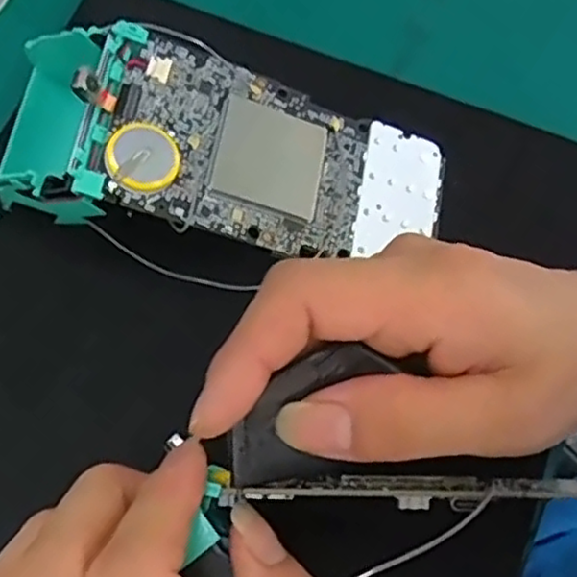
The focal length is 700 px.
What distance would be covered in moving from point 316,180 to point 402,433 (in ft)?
0.400

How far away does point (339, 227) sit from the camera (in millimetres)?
263

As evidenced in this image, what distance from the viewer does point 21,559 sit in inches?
6.15

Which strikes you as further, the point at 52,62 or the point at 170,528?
the point at 52,62

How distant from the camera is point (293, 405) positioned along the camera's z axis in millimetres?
174

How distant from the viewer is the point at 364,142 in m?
0.277

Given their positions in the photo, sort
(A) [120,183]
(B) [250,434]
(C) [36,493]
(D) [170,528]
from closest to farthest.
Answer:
(D) [170,528], (B) [250,434], (A) [120,183], (C) [36,493]

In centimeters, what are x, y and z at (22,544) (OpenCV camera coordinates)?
(-6.0, 5.8, 16.2)

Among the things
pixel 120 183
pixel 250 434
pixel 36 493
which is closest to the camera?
pixel 250 434

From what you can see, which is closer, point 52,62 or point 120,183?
point 120,183

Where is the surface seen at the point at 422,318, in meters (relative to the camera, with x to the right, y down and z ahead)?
(0.032, 0.007, 0.166)

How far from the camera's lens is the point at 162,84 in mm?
250

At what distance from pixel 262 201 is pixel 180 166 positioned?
3.1cm

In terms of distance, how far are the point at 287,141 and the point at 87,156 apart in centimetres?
7.3

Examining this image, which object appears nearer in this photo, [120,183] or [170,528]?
[170,528]

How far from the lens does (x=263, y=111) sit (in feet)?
0.864

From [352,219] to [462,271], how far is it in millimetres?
100

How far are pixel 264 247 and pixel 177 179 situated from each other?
0.126 feet

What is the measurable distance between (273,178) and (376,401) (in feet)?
0.371

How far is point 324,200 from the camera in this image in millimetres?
264

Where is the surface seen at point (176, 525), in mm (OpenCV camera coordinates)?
(-25, 53, 160)

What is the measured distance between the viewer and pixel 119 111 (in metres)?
0.243

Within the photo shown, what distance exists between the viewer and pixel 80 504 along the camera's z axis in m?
0.165
